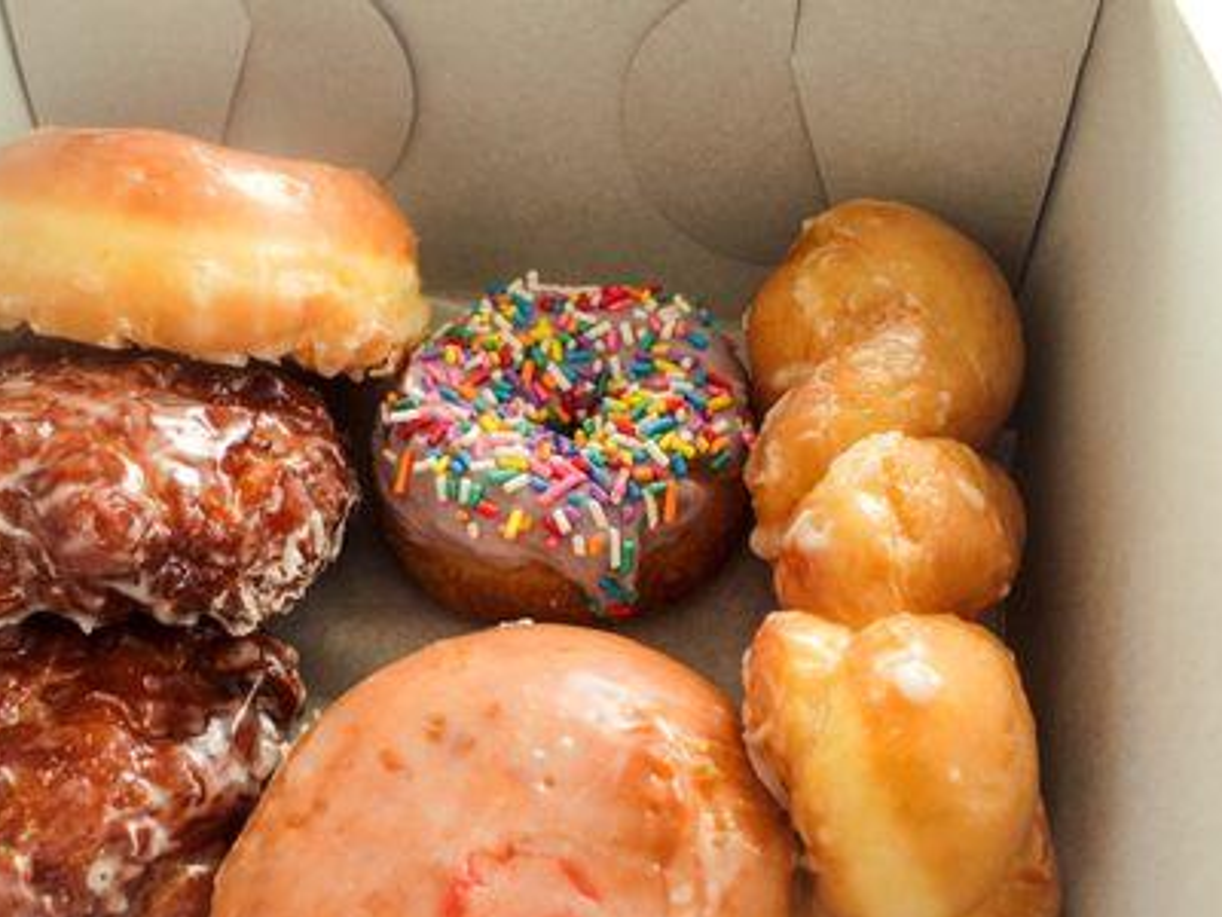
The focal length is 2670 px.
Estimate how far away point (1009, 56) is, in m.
0.548
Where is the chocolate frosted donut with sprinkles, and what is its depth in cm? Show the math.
Location: (566, 453)
Edge pixels: (383, 515), (746, 389)
Span in the image = √((746 - 383)² + (515 - 389)²) = 384 px
True span ≈ 8.0 cm
Distance from the camera = focal length × true span / span in the image = 2670 × 8.0 / 384 = 55.6 cm
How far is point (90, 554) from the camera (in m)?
0.506
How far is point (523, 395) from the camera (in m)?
0.569
